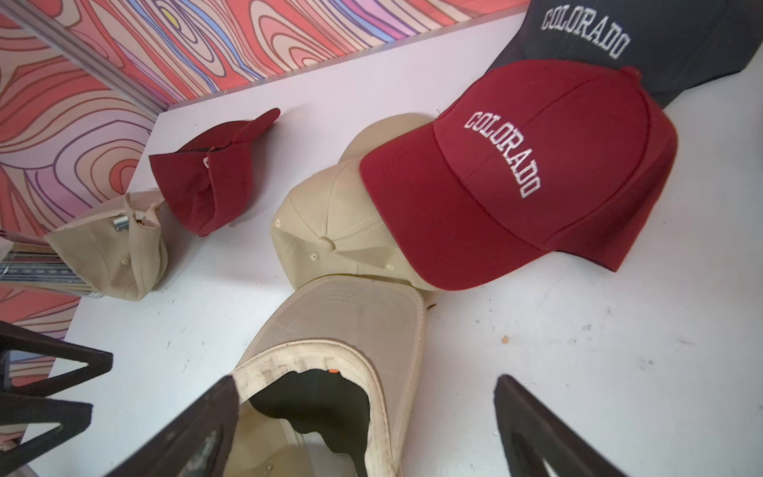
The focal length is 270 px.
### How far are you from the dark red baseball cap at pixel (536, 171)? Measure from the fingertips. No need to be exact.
roughly 0.20 metres

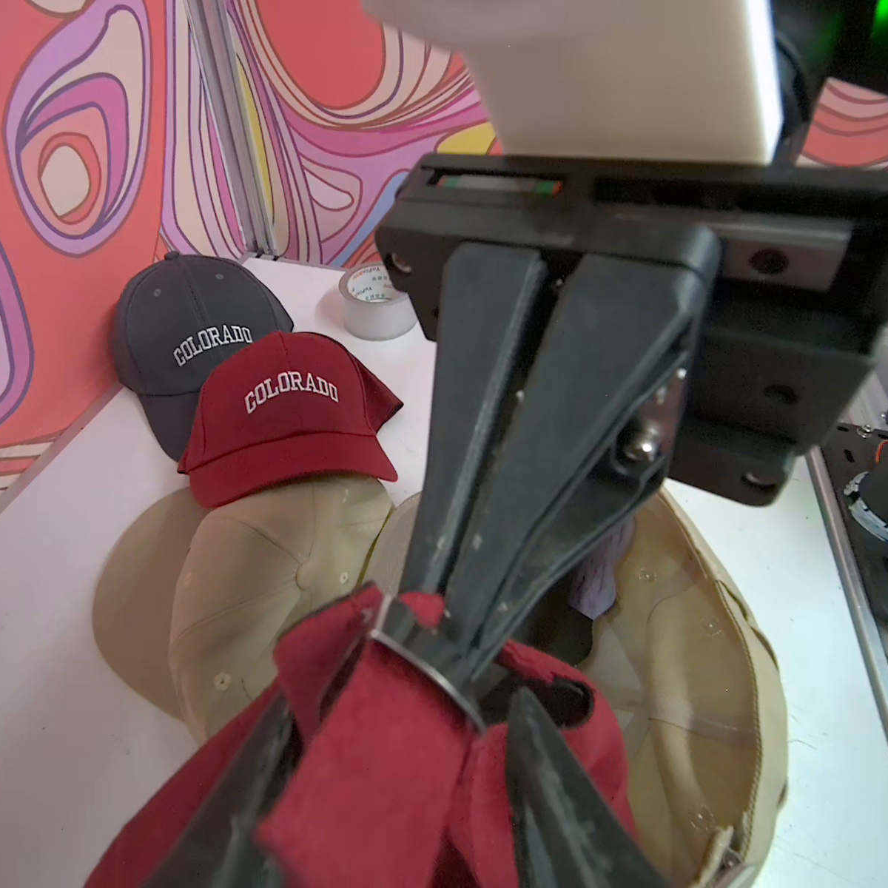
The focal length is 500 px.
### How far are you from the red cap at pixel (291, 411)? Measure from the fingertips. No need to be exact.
roughly 0.34 metres

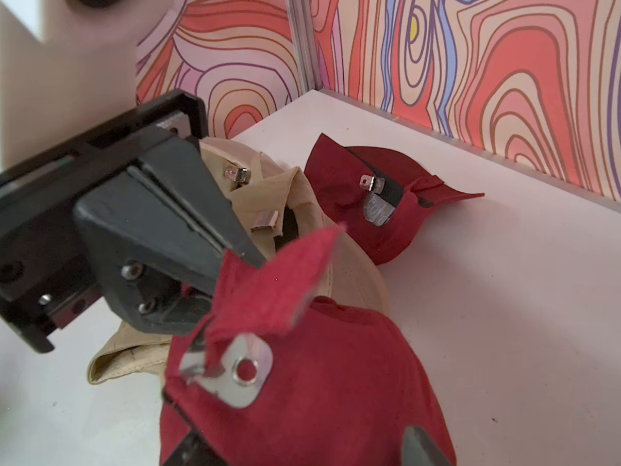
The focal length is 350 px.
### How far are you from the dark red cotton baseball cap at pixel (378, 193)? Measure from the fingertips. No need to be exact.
roughly 0.40 metres

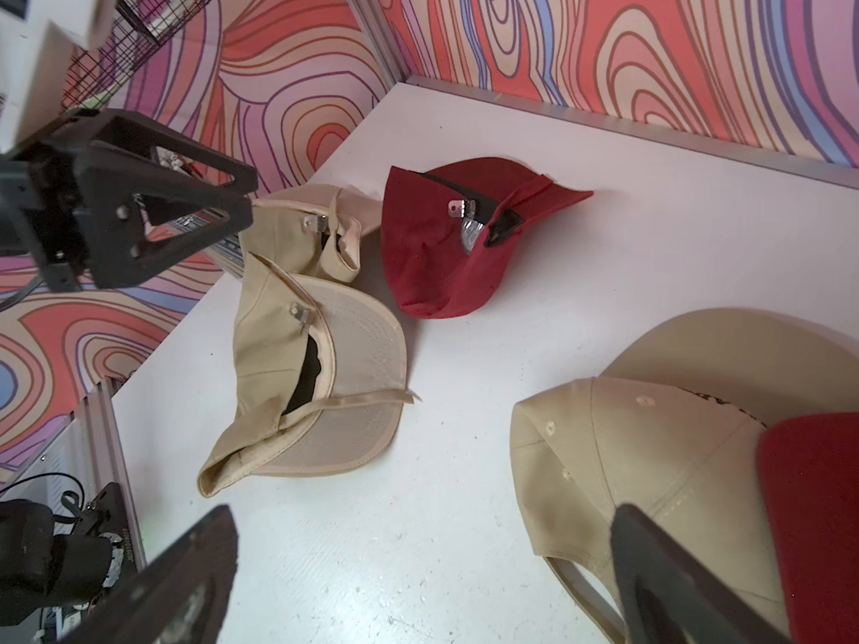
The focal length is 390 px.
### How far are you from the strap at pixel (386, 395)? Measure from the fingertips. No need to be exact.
roughly 0.31 metres

